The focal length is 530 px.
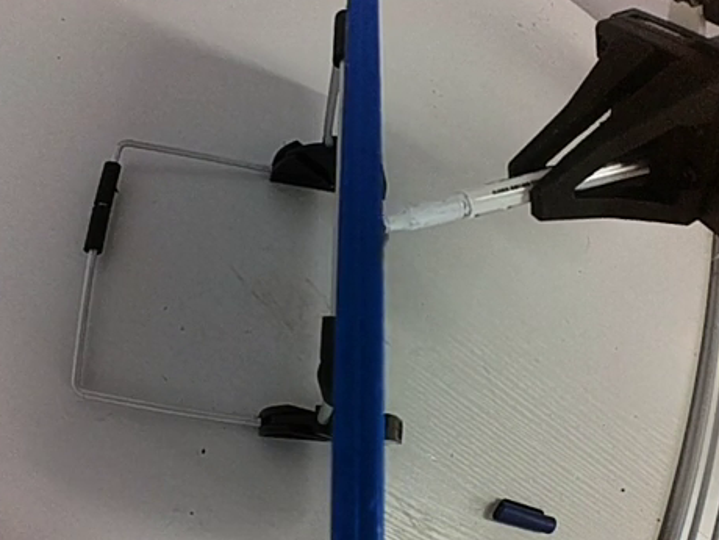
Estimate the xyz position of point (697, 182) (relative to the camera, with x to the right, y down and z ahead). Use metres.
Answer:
(0.131, -0.035, 0.177)

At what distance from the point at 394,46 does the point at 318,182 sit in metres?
0.18

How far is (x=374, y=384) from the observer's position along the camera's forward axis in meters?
0.06

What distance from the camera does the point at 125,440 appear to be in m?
0.24

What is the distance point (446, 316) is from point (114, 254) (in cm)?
20.2

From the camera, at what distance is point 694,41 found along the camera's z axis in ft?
0.56

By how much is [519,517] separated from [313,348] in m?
0.15

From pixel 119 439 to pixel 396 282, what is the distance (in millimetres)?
185

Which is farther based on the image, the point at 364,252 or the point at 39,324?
the point at 39,324

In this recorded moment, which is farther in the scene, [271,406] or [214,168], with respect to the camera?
[214,168]

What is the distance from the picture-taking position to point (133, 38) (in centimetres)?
34.9

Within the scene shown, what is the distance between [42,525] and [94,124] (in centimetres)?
24.1

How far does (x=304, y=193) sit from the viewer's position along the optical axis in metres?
0.33

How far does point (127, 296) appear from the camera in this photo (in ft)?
0.89

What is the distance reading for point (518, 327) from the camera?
343 millimetres

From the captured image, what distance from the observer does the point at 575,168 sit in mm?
171

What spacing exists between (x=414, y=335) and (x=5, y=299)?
0.24 metres

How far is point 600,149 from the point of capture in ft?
0.55

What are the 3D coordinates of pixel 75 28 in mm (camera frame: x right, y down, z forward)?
(-214, -184, 337)

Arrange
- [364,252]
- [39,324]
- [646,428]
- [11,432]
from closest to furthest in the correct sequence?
[364,252], [11,432], [39,324], [646,428]

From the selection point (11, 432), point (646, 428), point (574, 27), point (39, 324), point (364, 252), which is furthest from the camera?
point (574, 27)

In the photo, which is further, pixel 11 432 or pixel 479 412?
pixel 479 412

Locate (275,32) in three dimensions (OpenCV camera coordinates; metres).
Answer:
(-0.067, -0.190, 0.394)
